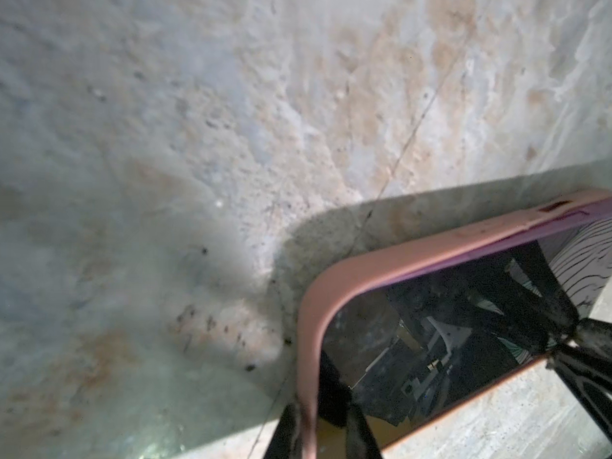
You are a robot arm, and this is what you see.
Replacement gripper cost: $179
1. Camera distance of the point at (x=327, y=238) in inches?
Close to 3.3in.
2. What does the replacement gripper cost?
$179
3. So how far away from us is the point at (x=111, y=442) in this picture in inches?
Depth: 3.1in.
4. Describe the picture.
A gripper is at a pink-edged, phone-like object with a dark, reflective face, over a mottled grey and tan stone-like surface.
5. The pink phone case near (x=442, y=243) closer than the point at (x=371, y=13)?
no
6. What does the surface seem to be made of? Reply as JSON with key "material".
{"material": "stone"}
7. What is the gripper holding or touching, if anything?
a pink-edged phone or case
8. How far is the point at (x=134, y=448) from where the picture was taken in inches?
Estimated at 3.2in.
